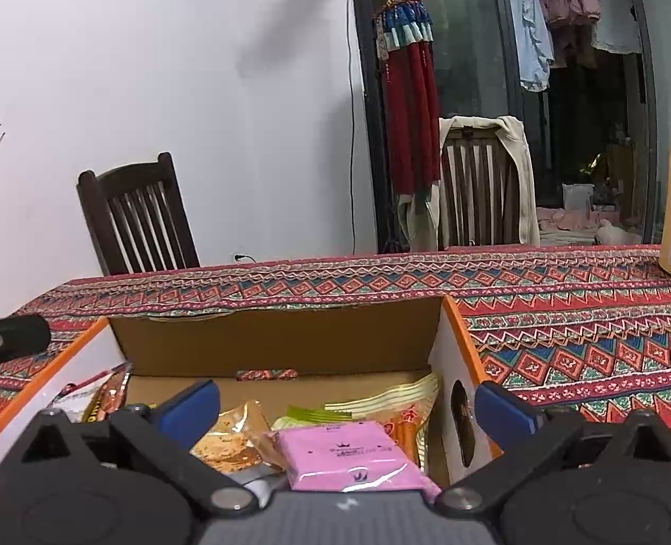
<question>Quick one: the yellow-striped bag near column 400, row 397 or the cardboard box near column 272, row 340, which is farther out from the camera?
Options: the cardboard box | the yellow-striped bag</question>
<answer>the cardboard box</answer>
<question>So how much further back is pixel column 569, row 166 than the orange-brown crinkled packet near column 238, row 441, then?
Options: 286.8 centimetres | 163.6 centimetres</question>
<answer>286.8 centimetres</answer>
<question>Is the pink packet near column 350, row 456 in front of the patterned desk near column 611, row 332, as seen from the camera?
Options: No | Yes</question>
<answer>Yes</answer>
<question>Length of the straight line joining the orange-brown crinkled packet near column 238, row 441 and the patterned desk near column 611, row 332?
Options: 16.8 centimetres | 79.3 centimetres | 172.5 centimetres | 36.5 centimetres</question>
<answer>36.5 centimetres</answer>
